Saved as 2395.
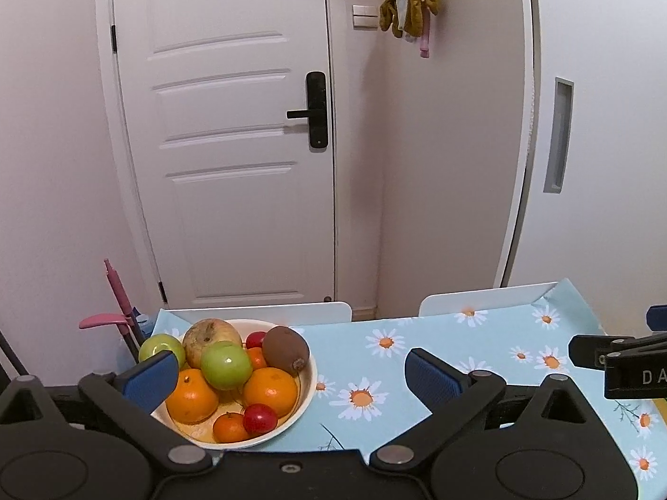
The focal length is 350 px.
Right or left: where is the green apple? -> Left.
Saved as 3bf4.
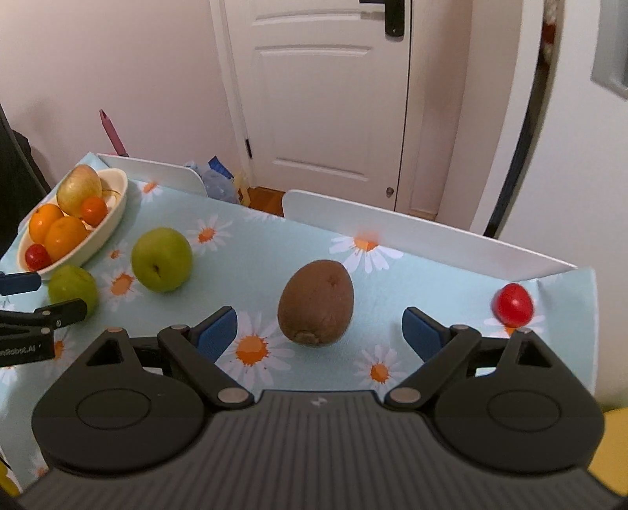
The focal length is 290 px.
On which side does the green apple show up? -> Left.
